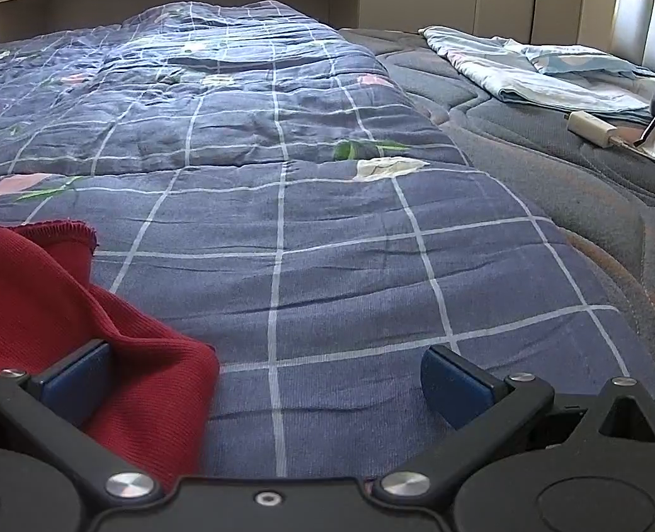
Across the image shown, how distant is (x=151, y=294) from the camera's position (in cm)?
18.7

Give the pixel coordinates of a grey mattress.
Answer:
(610,255)

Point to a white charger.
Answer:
[591, 126]

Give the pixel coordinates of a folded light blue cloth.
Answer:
(541, 72)

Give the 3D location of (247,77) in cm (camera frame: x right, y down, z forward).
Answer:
(-8.6, -21.1, 49.1)

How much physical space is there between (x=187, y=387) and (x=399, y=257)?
0.391ft

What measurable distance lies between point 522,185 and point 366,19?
1.421 metres

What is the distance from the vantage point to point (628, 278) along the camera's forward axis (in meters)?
0.279

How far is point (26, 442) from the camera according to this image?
0.210ft

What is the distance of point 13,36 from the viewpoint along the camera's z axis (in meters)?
1.379

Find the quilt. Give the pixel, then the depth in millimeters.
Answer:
(327, 242), 226 millimeters

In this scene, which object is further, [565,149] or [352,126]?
[565,149]

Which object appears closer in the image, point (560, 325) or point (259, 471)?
point (259, 471)

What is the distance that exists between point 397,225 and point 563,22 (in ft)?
6.526

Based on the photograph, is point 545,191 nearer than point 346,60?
Yes

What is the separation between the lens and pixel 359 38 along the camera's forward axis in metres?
0.976

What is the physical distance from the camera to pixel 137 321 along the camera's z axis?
0.483 feet

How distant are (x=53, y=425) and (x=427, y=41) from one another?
1.078 metres

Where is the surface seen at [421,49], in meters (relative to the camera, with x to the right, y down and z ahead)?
(0.211, -0.458, 0.923)

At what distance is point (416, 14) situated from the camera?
155.6 cm

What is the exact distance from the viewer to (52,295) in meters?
0.133
